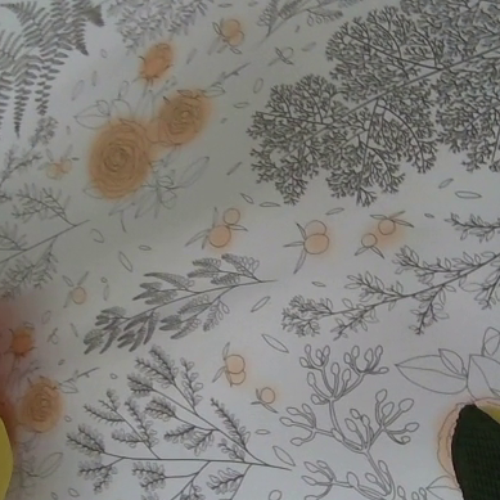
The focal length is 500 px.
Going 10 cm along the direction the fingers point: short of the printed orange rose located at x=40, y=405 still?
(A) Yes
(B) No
(A)
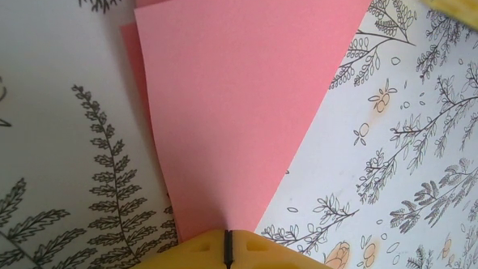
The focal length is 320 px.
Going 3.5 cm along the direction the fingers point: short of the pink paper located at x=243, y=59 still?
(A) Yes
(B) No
(B)
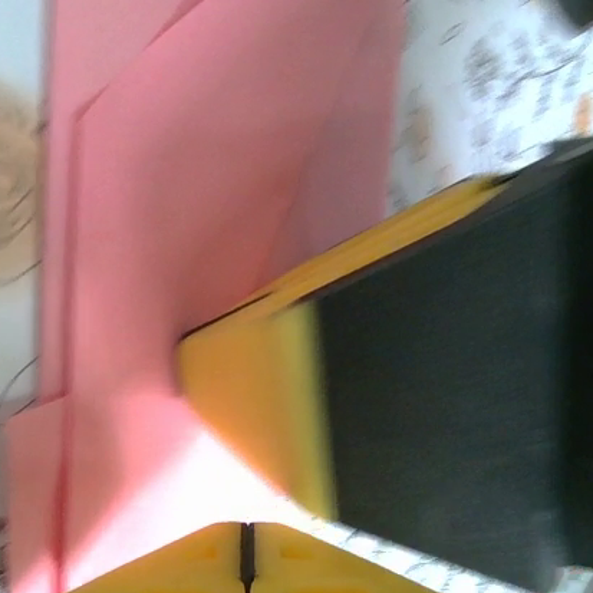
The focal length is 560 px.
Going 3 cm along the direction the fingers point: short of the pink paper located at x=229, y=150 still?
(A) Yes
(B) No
(A)
